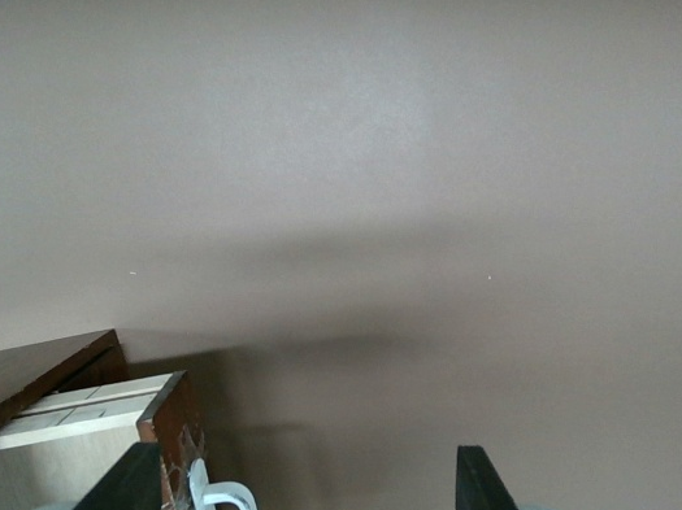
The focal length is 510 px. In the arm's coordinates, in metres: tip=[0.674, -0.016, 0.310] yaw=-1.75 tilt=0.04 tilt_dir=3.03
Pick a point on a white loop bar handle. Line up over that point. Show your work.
White loop bar handle: at (205, 493)
Going straight down, the gripper lands at: (325, 254)
Offset right in the picture ≈ -0.080 m
Offset up in the picture ≈ -0.136 m
Picture right, in the arm's axes = (cos(yaw), sin(yaw)) = (cos(-1.75), sin(-1.75)) = (-0.178, -0.984)
Picture up, in the arm's axes = (-sin(yaw), cos(yaw)) = (0.984, -0.178)
Move = offset right × picture right + offset up × picture up = -0.080 × (-0.178, -0.984) + (-0.136) × (0.984, -0.178) = (-0.120, 0.103) m
New position = tip + move = (0.674, -0.016) + (-0.120, 0.103) = (0.554, 0.087) m
Distance to move = √((-0.120)² + 0.103²) = 0.158 m
Already lined up (within 0.02 m)? 0.158 ≥ 0.02, so no
